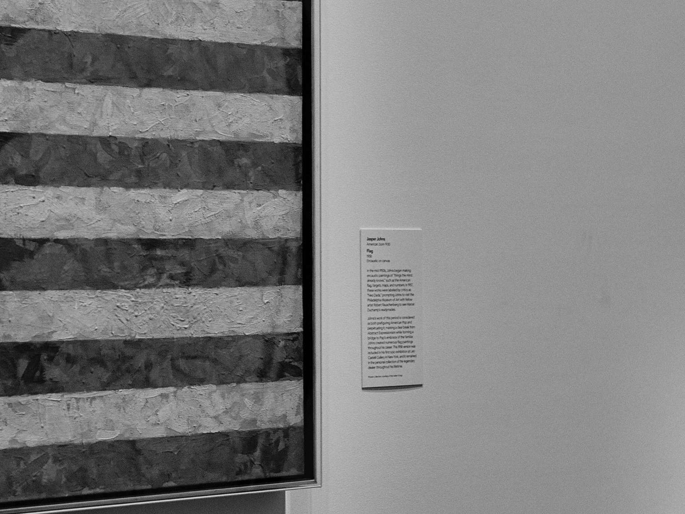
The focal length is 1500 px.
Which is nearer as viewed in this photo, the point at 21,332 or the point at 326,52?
the point at 21,332

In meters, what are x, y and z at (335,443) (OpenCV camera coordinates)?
(-0.01, 0.34, 2.71)

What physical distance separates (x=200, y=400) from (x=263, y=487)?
19 cm

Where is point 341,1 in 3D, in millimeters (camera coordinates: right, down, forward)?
(-4, -461, 2744)

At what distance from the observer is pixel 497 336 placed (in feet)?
9.64

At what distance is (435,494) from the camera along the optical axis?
2.84m

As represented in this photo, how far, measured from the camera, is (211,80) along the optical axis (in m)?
2.51

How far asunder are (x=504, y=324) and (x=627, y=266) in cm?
35

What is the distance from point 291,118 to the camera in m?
2.59

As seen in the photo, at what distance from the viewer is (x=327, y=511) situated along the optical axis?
2701 mm

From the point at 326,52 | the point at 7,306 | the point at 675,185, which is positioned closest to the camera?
the point at 7,306

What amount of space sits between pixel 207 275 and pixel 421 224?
51cm

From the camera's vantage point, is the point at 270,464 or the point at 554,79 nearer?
the point at 270,464

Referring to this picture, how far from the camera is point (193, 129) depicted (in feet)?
8.15

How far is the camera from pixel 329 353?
8.88ft

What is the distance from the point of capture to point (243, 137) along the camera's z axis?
2.54m

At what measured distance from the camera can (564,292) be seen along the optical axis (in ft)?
9.96

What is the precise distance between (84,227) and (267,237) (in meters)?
0.34

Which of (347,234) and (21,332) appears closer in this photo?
(21,332)

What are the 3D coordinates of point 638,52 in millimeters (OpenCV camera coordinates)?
(601, -417, 3175)

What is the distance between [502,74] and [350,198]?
0.44 meters

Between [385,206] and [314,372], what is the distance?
0.37m

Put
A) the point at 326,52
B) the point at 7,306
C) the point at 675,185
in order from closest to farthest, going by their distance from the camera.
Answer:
the point at 7,306
the point at 326,52
the point at 675,185
